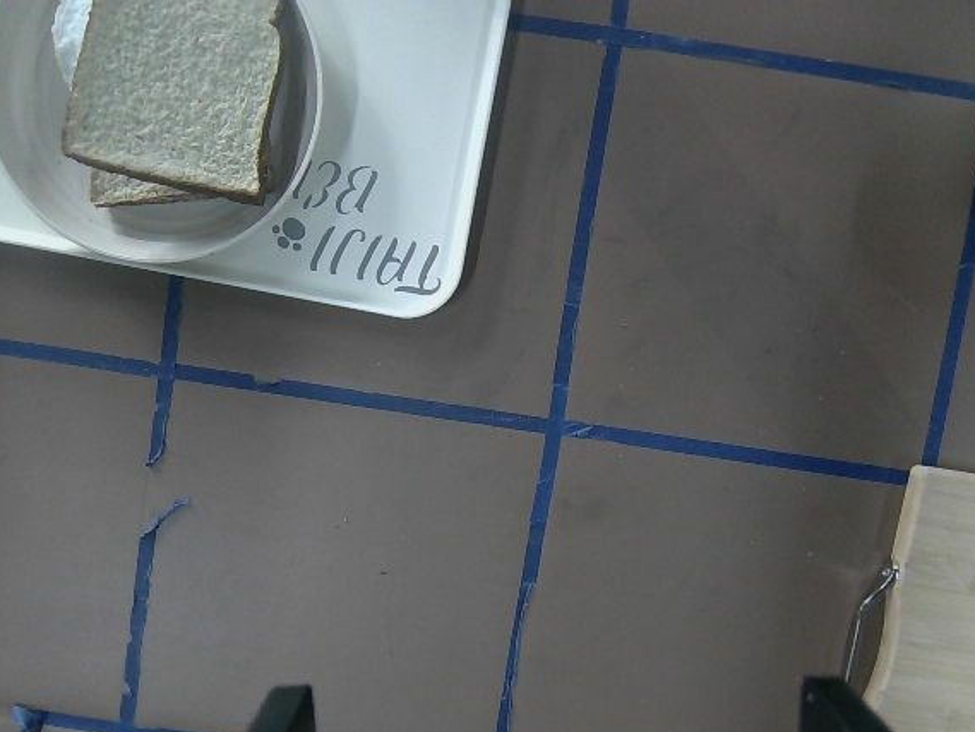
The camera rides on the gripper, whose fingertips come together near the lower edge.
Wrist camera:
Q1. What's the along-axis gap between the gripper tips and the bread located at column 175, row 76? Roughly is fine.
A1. 0.30m

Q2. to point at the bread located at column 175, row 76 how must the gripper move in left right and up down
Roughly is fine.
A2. 0.19m left, then 0.22m up

